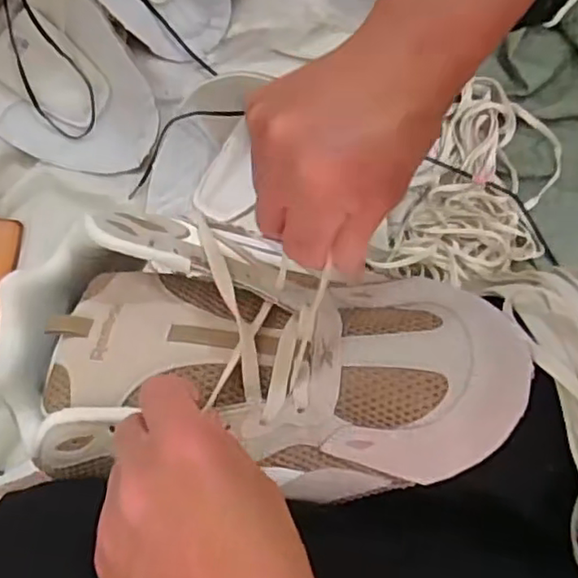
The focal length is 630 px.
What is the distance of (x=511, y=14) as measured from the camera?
0.251m

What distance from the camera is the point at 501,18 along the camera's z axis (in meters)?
0.250

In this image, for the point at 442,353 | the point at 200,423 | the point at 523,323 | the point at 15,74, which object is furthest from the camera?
the point at 15,74

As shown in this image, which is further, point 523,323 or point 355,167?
point 523,323

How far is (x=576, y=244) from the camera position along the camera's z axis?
782mm

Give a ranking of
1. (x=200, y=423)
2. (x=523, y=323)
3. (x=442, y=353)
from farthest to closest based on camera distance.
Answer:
(x=523, y=323) > (x=442, y=353) > (x=200, y=423)

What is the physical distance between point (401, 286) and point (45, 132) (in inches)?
21.98

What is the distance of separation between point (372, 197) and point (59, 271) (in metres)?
0.198

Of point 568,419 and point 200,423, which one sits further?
point 568,419

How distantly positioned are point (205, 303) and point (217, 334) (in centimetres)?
2.3

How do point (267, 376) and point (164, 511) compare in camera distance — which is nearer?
point (164, 511)

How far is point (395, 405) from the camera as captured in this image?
0.979 ft

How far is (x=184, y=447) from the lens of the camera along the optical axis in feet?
0.697

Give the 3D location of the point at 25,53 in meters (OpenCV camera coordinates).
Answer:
(-0.314, -0.281, 0.716)

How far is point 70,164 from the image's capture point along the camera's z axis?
0.744 m

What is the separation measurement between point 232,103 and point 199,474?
58.7 cm

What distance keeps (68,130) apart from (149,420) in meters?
0.609

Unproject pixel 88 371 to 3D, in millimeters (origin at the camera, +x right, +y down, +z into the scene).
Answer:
(-96, 39, 297)

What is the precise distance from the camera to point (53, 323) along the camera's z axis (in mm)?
313

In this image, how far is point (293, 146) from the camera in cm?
23.2

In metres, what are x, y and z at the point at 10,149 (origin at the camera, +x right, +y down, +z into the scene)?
(-0.331, -0.166, 0.717)

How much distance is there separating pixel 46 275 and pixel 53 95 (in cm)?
47.0

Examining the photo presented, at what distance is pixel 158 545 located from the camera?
0.647 feet
